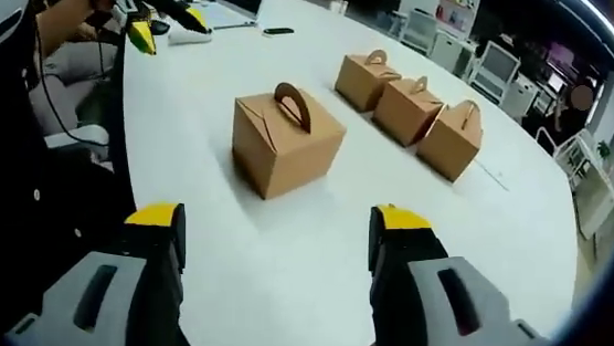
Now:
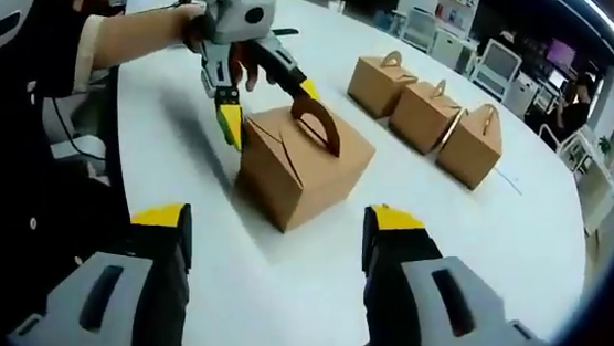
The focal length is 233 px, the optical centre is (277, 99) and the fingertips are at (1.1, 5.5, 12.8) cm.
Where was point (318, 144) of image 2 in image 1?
[294, 122]
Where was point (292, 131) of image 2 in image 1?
[275, 113]
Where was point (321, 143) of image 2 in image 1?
[297, 121]
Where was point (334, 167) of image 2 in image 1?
[305, 140]
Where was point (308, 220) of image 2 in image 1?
[289, 192]
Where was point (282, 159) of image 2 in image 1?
[262, 132]
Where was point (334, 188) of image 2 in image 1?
[308, 163]
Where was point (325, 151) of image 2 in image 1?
[299, 129]
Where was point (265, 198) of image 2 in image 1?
[249, 168]
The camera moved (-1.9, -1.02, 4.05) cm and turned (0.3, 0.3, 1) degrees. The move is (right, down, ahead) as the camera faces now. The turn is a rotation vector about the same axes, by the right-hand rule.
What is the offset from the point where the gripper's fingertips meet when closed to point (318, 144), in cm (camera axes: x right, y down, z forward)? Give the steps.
Same point in image 1: (294, 122)
Lens distortion: small
Corrected for the turn = (294, 122) rotated by (-0.3, -0.3, -1) degrees = (293, 123)
Shift in x = 293 − 318 = -25 px
Pixels from centre = 293 − 277 = 16 px
Depth = (focal length × move right − pixels from centre × move ahead) / shift = (233 × (-1.9) − 16 × 4.05) / (-25) = (-442.7 − 64.8) / (-25) = -507.5 / (-25) = 20.3 cm
Right of the camera ≈ 3.7 cm
Down from the camera ≈ 4.0 cm
From the fingertips = (right, down, depth) − fingertips = (3.7, 4.0, 20.3) − (1.1, 5.5, 12.8) = (2.6, -1.5, 7.5) cm
Would the fingertips close on that exact spot? no
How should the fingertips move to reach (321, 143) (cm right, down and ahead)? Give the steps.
Same point in image 1: (297, 121)
Lens distortion: small
Corrected for the turn = (297, 121) rotated by (-0.3, -0.3, -1) degrees = (296, 122)
Shift in x = 296 − 321 = -25 px
Pixels from centre = 296 − 277 = 19 px
Depth = (focal length × move right − pixels from centre × move ahead) / shift = (233 × (-1.9) − 19 × 4.05) / (-25) = (-442.7 − 76.95) / (-25) = -519.65 / (-25) = 20.8 cm
Right of the camera ≈ 4.1 cm
Down from the camera ≈ 4.0 cm
From the fingertips = (right, down, depth) − fingertips = (4.1, 4.0, 20.8) − (1.1, 5.5, 12.8) = (3.0, -1.5, 8.0) cm
Would the fingertips close on that exact spot? no
